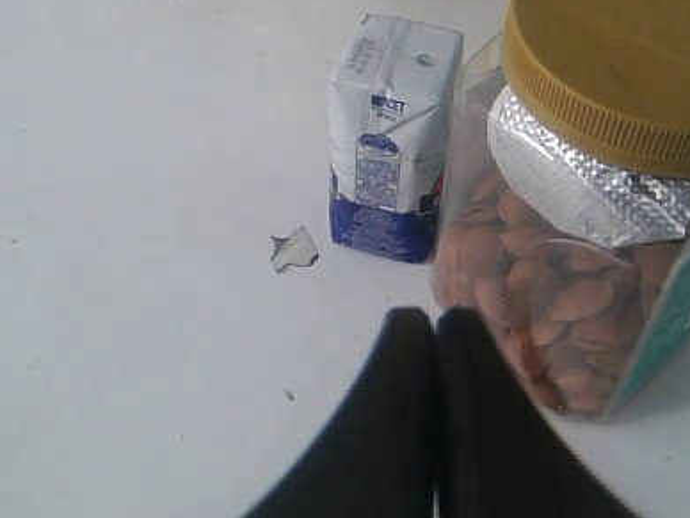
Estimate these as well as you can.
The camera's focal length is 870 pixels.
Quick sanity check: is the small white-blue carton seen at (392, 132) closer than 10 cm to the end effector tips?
No
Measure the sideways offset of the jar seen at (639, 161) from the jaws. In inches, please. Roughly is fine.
2 in to the right
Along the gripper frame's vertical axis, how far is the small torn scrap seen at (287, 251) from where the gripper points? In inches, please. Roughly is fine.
4 in down
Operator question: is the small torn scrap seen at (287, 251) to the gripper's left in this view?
Yes
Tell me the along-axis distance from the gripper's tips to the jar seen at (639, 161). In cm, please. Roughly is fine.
13 cm
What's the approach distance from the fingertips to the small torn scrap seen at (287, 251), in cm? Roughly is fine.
24 cm
